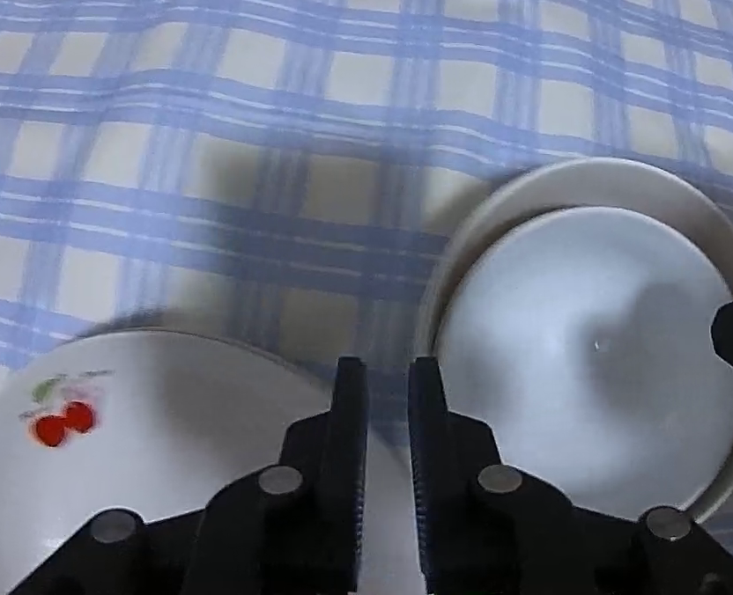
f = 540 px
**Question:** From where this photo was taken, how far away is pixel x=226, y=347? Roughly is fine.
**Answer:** 17 cm

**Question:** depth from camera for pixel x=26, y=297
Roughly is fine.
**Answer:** 21 cm

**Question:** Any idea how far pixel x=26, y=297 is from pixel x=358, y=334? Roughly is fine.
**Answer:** 15 cm

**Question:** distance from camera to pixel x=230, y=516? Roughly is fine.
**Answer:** 7 cm

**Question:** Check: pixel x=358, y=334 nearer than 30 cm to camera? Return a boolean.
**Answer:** True

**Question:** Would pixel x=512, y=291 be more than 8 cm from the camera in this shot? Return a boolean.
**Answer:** True

